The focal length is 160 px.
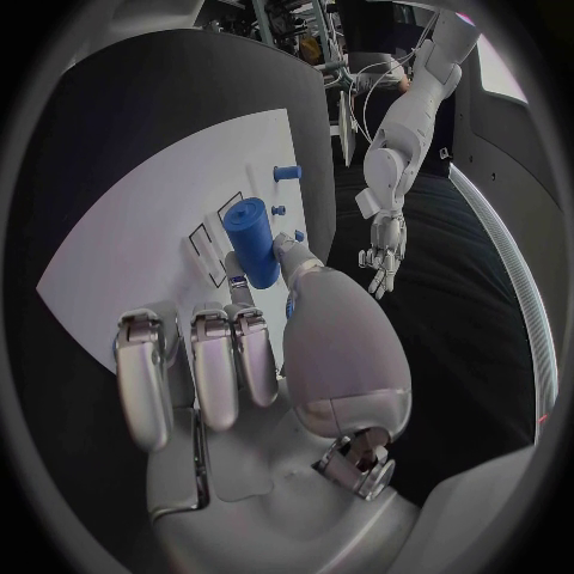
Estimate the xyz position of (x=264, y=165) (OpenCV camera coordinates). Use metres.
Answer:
(-0.028, -0.147, 0.217)

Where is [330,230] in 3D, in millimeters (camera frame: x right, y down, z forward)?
(208, -199, 670)

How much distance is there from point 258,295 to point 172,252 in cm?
14.5

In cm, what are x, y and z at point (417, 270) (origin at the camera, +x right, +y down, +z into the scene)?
(104.6, -10.0, 98.9)

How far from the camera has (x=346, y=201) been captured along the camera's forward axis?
165.4cm

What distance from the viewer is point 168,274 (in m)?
0.123

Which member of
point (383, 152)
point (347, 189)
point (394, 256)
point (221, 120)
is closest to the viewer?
point (221, 120)

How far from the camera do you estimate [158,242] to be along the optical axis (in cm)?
11.1

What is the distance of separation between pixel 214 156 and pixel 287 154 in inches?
6.90

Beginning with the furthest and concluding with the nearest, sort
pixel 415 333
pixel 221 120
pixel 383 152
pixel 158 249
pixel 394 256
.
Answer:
1. pixel 415 333
2. pixel 394 256
3. pixel 383 152
4. pixel 221 120
5. pixel 158 249

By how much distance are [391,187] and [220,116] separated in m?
0.299

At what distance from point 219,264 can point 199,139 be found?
0.367 feet

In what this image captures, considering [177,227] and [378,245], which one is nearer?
[177,227]

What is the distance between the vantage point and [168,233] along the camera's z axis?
11.8 cm

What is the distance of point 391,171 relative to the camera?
0.231 meters

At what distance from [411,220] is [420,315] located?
1025 millimetres

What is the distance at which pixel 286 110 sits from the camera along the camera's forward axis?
24.7 cm

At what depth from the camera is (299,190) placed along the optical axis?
337 mm

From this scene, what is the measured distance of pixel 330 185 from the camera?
0.601 m

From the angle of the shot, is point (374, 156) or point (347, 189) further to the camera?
point (347, 189)

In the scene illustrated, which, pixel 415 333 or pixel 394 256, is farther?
pixel 415 333

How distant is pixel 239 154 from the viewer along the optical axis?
0.174 m

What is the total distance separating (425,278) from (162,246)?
4.725ft
